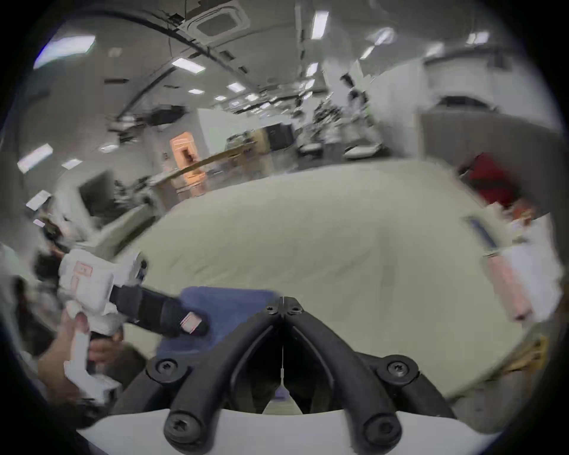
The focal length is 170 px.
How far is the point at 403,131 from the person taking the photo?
2222mm

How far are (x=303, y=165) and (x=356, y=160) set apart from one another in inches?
63.70

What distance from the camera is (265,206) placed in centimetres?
68.6

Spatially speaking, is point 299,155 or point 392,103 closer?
point 392,103

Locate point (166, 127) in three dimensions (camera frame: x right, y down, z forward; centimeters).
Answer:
(-544.3, -462.1, 562.6)

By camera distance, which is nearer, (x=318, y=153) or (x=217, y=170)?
(x=318, y=153)

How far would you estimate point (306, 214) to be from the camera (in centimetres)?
53.5

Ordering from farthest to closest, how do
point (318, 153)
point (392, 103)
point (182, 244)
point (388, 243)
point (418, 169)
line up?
point (318, 153) → point (392, 103) → point (418, 169) → point (182, 244) → point (388, 243)

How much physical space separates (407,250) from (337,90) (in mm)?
6203

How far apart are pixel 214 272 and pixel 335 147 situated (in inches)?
129.14

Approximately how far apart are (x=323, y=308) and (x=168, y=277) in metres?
0.445

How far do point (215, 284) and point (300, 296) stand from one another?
0.201m

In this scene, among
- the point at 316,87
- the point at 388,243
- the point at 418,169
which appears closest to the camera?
the point at 388,243

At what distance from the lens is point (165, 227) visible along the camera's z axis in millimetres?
847

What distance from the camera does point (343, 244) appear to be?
367mm

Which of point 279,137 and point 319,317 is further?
point 279,137

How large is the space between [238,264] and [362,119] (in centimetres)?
260.3

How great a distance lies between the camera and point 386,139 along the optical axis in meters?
2.896

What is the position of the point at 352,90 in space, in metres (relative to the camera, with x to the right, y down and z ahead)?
(0.938, -1.893, 1.695)

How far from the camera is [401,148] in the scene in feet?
8.156

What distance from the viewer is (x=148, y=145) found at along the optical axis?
5.328m

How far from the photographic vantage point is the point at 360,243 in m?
0.357

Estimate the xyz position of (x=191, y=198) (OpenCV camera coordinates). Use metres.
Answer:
(-0.794, -0.246, 1.289)
